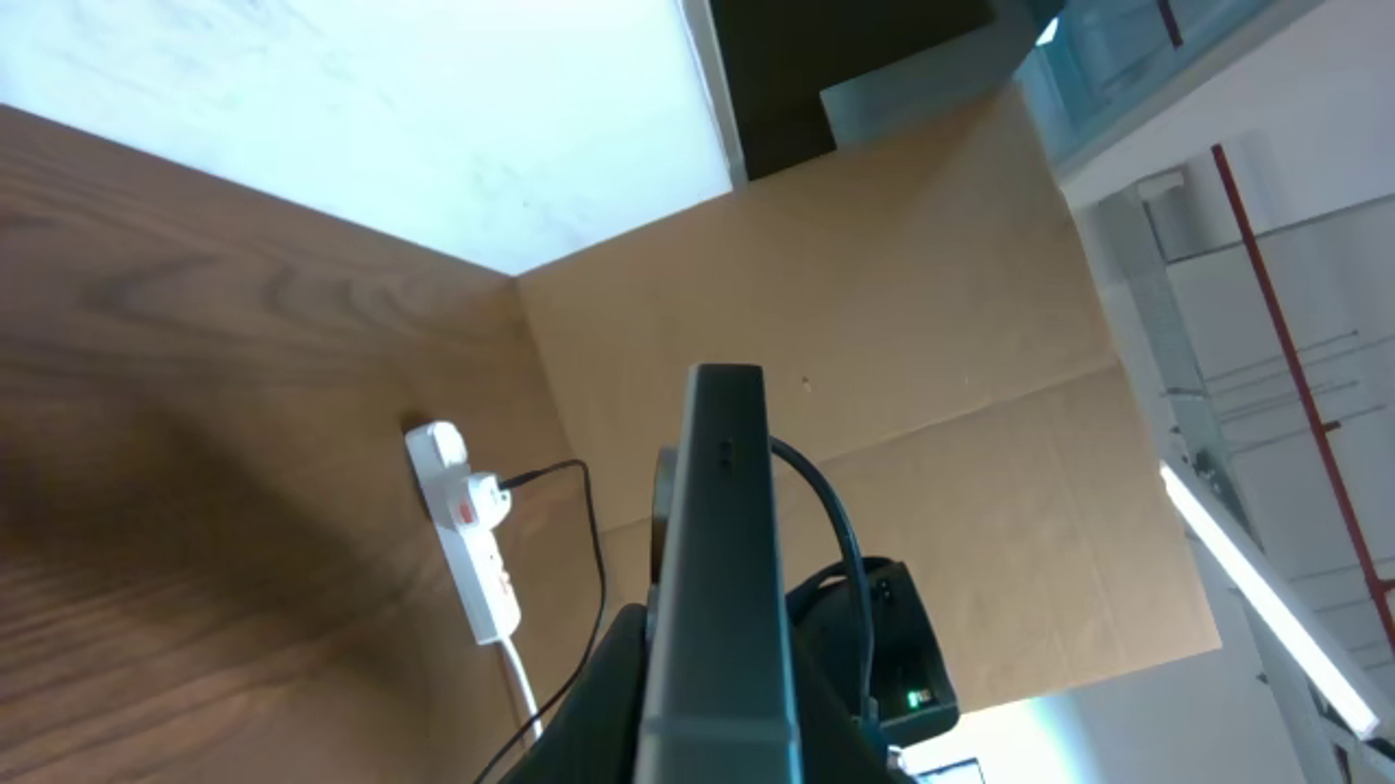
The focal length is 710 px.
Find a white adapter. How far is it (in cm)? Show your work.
Pixel: (467, 501)
Edge pixels: (439, 422), (515, 628)
Span in pixels = sqrt((515 - 439)**2 + (628 - 422)**2) = 220 px
Real span ~ 20.5 cm
Depth = focal length * real span / span in pixels = 710 * 20.5 / 220 = 66.2 cm
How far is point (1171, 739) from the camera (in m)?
3.33
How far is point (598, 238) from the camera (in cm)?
102.3
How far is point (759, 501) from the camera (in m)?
0.09
